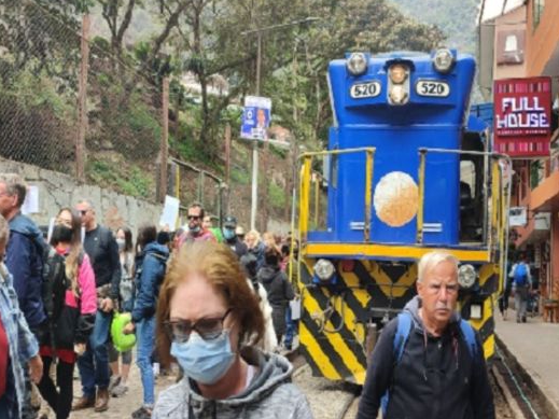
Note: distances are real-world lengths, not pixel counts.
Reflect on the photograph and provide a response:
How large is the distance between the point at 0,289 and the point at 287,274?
37.1 ft

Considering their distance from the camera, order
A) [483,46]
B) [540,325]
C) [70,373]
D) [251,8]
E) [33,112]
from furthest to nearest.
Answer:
[483,46] → [251,8] → [540,325] → [33,112] → [70,373]

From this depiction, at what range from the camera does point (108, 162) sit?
54.0ft

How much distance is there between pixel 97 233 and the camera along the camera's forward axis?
8.91 meters

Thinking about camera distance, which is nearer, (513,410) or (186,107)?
(513,410)

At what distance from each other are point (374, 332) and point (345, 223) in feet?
7.01

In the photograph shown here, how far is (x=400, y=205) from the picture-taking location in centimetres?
1052

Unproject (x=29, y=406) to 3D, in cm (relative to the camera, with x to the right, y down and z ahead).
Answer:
(-147, 116, 547)

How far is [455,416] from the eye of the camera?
447 cm

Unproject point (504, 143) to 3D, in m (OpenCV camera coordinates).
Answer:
(5.68, -1.66, 23.27)

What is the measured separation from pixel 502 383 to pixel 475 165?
392cm

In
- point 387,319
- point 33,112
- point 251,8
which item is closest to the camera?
point 387,319

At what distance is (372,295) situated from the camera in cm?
1027

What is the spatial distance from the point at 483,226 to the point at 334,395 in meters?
2.66

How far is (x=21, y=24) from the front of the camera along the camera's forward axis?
12200 mm

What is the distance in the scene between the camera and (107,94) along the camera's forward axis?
16.3 m

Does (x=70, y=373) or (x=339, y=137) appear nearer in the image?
(x=70, y=373)

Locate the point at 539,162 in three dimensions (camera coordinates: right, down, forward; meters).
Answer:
(7.95, -1.45, 28.21)

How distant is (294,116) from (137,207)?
22.1 metres

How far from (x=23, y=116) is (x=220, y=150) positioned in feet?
77.4

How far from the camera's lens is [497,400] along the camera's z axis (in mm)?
11732

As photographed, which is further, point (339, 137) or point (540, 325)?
point (540, 325)

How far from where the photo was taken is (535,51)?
1072 inches
